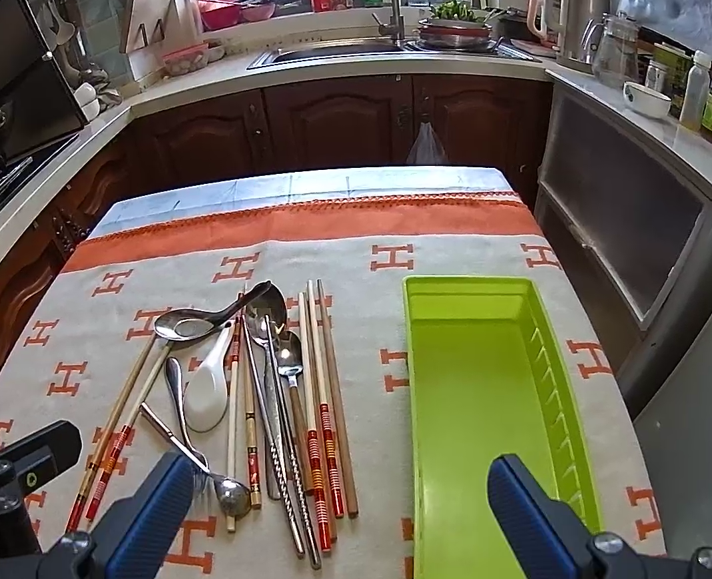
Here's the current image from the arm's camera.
- distance camera to the spot at (508, 316) (inches): 14.0
- Euclidean the empty lime-green tray @ (479, 419)–the spot at (425, 92) (inches): 34.4
- the spot at (227, 443) depth (inches): 11.2
- point-to-point distance the spot at (182, 230)–the spot at (221, 264) (inches): 4.8
- the empty lime-green tray @ (479, 419) distance from viewpoint (inches): 11.3
- the spot at (316, 220) distance to camera (inches): 19.9
- 3D dist the spot at (547, 438) to the spot at (508, 316) (inches): 4.8
